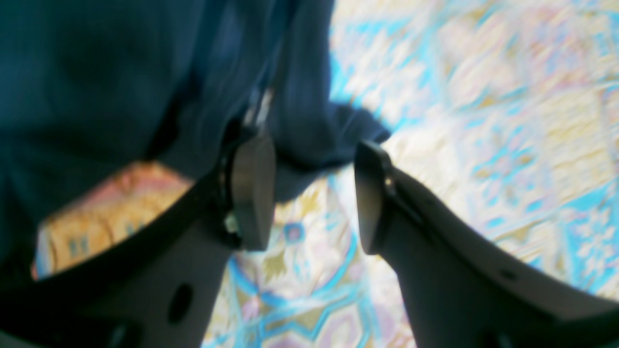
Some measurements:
Q1. Compute the depth of point (161, 160) in camera coordinates. A rough figure will do.
A1. ~6 inches

Q2. the camera and point (213, 192) less than 1.9 inches apart? Write 1 for yes and 0 for no.
A2. 0

Q3. i need the depth for point (85, 109)
A rough figure will do.
A3. ~6 inches

Q4. Quick one: depth of point (127, 140)? A rough figure will do.
A4. ~6 inches

Q5. What's the z-distance of point (172, 181) from the camera? A rough figure will do.
A5. ~6 inches

Q6. Give me the range from the camera to point (141, 71). A rough figure will do.
A6. ~6 inches

